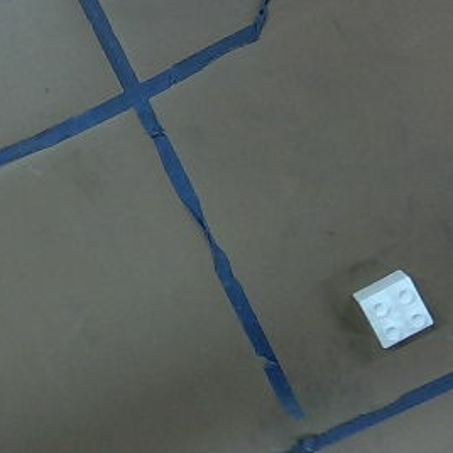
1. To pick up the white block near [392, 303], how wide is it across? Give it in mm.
Roughly 31 millimeters
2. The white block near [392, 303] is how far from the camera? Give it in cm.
Roughly 44.6 centimeters
